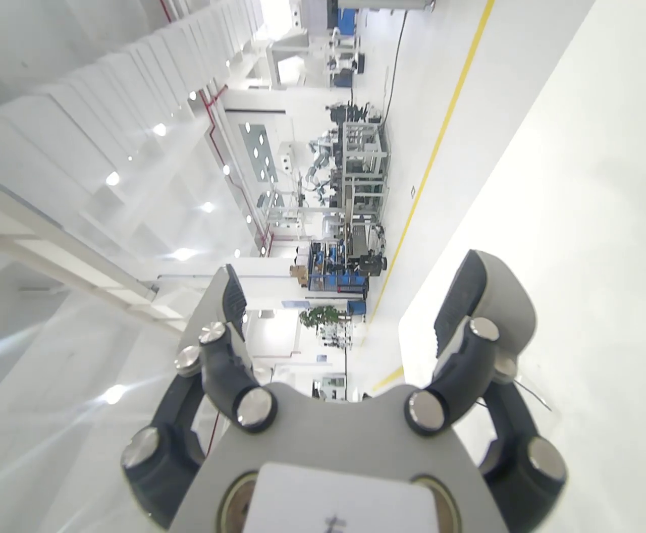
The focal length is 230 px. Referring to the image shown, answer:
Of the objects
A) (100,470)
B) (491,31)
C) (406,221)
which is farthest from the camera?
(100,470)

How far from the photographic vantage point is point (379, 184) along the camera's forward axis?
4.233 meters

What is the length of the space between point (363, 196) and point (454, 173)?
8.085ft

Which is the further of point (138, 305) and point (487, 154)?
point (138, 305)

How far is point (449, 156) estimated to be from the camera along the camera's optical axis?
6.102 ft

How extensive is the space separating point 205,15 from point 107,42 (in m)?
1.870

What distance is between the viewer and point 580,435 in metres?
0.214

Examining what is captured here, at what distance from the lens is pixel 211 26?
14.519ft

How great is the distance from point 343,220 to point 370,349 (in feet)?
9.242

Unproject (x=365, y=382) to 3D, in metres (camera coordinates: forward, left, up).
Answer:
(4.919, -0.509, -2.932)

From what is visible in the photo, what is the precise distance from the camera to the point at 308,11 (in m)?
5.188

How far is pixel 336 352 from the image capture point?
6674mm

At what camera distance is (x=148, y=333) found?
4769 millimetres

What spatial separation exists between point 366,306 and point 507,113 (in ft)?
15.641

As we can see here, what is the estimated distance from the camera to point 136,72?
322.2 cm

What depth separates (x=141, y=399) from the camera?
437.5cm

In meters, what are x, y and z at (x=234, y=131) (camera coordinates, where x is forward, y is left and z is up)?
(6.319, 3.035, 3.329)

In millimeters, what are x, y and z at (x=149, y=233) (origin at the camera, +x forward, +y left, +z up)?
(4639, 3985, 321)

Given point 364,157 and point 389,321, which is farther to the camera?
point 364,157

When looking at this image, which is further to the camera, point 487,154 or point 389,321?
point 389,321

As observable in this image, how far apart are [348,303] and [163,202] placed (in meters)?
4.666

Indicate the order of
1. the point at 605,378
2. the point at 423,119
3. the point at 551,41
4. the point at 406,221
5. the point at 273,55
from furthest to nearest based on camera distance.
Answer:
the point at 273,55 > the point at 406,221 > the point at 423,119 > the point at 551,41 > the point at 605,378

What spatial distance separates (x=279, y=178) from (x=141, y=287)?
13.974 feet
